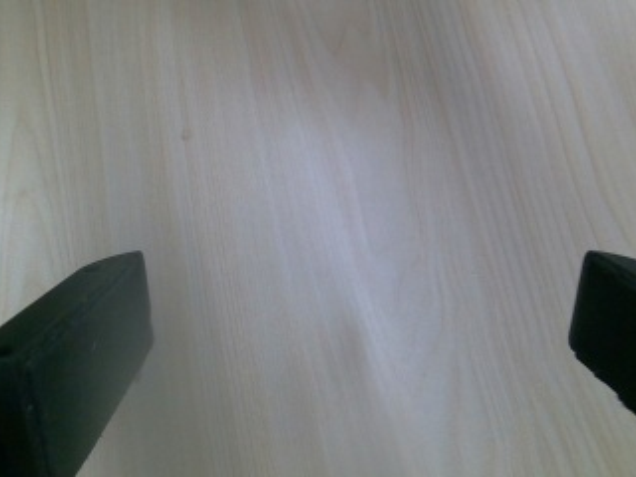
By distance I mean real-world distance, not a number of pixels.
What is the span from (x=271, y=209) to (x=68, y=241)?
96mm

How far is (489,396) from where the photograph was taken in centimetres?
20.3

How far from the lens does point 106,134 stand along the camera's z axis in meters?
0.216

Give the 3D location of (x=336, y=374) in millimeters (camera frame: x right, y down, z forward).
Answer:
(9, 63, 199)

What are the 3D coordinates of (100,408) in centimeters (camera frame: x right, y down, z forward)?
(-3.6, 2.8, 7.2)

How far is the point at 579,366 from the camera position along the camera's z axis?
209 mm

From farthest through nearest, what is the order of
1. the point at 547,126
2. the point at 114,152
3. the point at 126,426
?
the point at 547,126, the point at 114,152, the point at 126,426

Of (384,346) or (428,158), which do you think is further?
(428,158)

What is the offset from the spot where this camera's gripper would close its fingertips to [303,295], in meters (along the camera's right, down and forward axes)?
(-0.016, 0.021, 0.094)

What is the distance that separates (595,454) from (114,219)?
25.3cm

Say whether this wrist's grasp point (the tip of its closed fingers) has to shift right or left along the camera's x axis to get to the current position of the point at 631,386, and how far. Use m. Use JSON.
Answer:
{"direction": "right", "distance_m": 0.047}

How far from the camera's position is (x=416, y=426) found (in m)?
0.197

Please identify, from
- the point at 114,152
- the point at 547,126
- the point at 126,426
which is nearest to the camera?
the point at 126,426

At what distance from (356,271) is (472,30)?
0.159 meters

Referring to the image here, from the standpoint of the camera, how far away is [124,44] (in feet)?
0.751

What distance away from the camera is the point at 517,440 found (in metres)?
0.199

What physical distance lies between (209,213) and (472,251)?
132 mm

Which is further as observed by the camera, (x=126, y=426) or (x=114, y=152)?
(x=114, y=152)

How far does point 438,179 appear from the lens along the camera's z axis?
22.6cm

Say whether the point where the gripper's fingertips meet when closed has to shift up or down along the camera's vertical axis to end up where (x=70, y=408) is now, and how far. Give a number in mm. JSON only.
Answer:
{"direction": "down", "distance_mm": 19}

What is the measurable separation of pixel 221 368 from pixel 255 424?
0.094 feet

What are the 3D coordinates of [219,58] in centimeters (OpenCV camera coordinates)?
(-5.3, -9.7, 23.2)

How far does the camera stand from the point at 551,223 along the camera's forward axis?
0.225 metres

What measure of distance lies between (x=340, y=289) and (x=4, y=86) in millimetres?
198

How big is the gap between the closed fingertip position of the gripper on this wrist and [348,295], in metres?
0.098

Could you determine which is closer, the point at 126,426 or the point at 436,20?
the point at 126,426

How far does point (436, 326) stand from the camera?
0.682 ft
